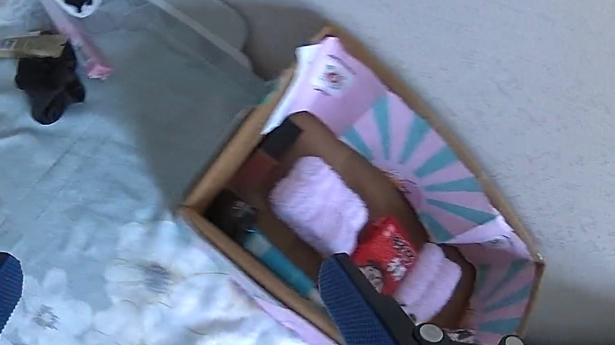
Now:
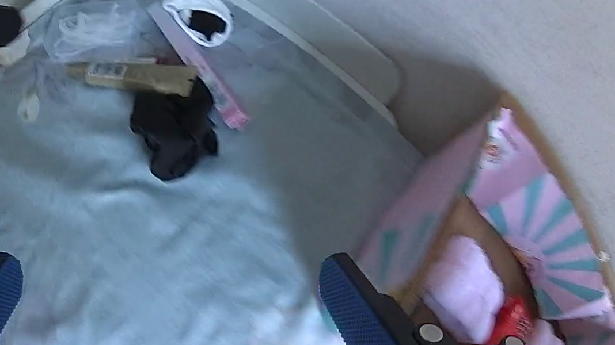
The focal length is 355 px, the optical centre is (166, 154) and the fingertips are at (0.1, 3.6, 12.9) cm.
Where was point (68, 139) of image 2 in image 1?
out of view
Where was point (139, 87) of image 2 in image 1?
[24, 55]
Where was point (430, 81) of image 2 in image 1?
[273, 24]
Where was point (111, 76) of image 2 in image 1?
[5, 49]
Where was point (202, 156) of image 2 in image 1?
[71, 103]
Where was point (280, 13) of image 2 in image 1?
out of view
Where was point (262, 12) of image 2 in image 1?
out of view
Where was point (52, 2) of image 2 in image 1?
out of view
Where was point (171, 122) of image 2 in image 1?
[42, 77]
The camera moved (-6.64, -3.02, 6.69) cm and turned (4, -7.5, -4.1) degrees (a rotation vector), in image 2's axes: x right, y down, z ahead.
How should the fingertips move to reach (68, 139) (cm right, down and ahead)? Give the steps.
Same point in image 1: out of view, so can't triangulate
Depth by eye ≈ 27.3 cm
Right of the camera ≈ -7.8 cm
Down from the camera ≈ -1.2 cm
Offset = (right, down, depth) - fingertips = (-7.8, -1.2, 27.3) - (0.1, 3.6, 12.9) = (-7.9, -4.8, 14.4) cm
Is that point where the fingertips would close? no
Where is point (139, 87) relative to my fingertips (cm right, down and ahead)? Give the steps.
Same point in image 1: (24, 55)
Lens distortion: too large to triangulate
Depth by eye ≈ 27.0 cm
Right of the camera = (x - centre x) × depth / focal length = (139 - 166) × 27.0 / 355 = -2.1 cm
Down from the camera = (y - centre y) × depth / focal length = (87 - 154) × 27.0 / 355 = -5.1 cm
Offset = (right, down, depth) - fingertips = (-2.1, -5.1, 27.0) - (0.1, 3.6, 12.9) = (-2.2, -8.7, 14.1) cm
Is that point where the fingertips would close? no
